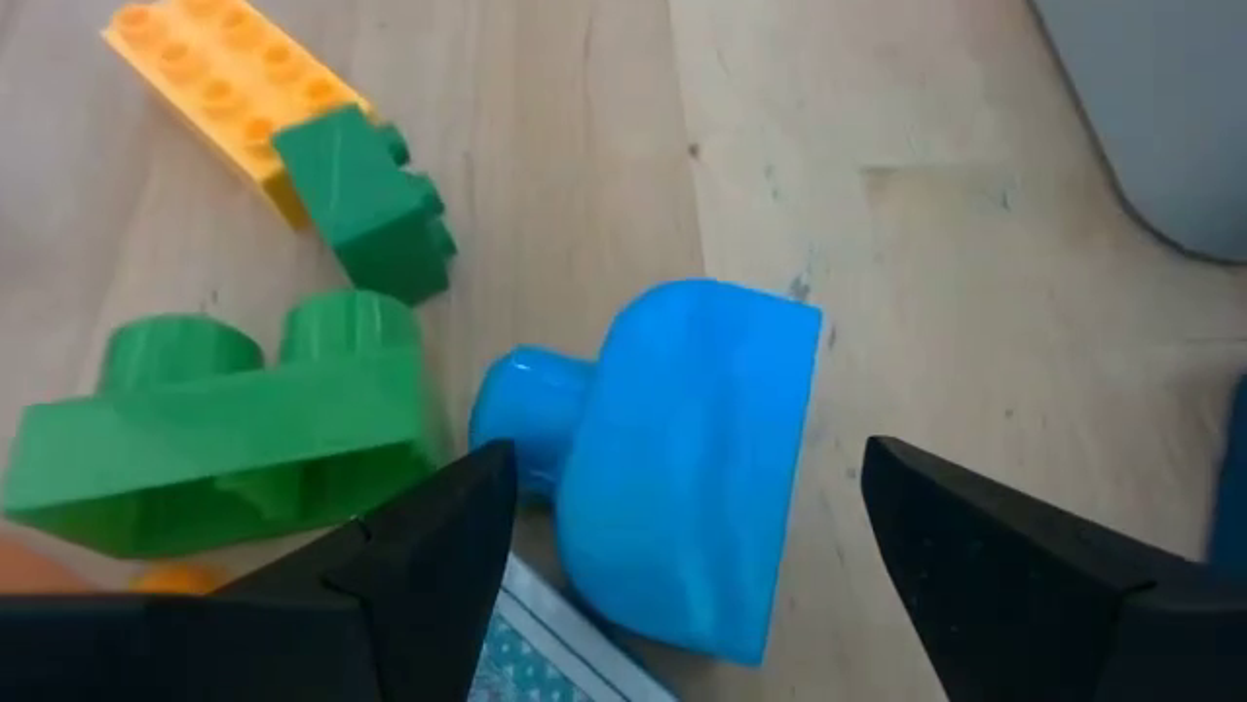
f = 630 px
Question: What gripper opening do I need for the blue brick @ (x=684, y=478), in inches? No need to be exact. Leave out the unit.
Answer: 2

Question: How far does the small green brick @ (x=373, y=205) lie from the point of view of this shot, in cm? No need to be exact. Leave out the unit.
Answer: 12

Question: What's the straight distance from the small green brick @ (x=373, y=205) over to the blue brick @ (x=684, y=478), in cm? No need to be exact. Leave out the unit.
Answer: 8

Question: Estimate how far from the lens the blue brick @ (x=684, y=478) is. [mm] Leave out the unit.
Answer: 102

